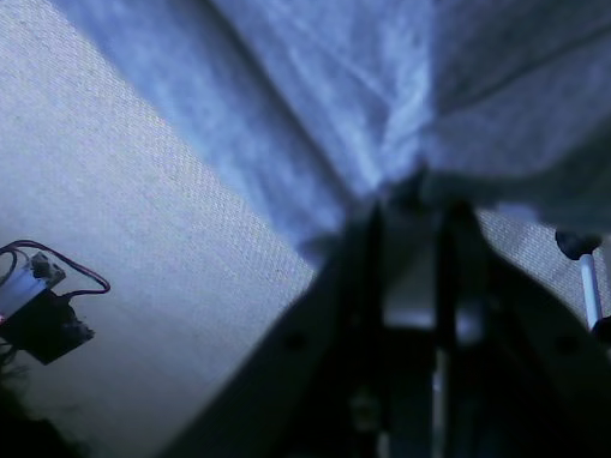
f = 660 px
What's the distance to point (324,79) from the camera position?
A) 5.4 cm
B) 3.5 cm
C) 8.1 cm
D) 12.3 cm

D

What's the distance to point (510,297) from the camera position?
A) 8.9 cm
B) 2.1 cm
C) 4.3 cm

A

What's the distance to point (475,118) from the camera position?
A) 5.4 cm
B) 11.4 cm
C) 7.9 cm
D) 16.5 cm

B

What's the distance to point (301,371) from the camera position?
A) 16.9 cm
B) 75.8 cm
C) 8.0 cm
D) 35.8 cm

C

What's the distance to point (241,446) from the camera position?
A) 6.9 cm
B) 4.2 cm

A

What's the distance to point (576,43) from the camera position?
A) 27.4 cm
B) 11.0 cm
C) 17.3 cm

B

